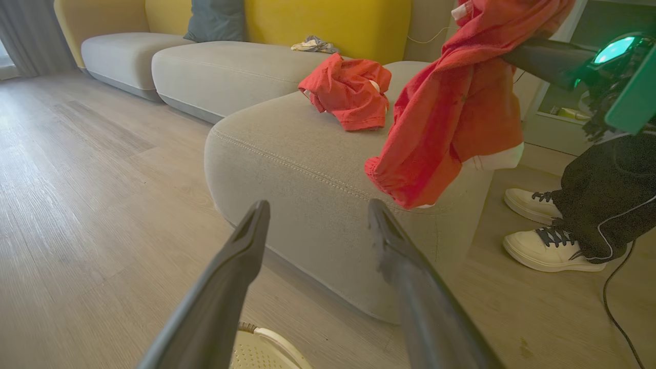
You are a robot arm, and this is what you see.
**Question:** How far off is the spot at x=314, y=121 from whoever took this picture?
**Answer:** 19.7 in.

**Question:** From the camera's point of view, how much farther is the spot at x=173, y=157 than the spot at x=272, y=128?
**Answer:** 23.1 in.

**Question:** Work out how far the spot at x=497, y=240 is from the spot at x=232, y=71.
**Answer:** 44.9 in.

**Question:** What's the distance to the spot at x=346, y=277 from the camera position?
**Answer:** 16.9 in.

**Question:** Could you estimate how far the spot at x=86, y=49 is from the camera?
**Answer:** 72.2 in.

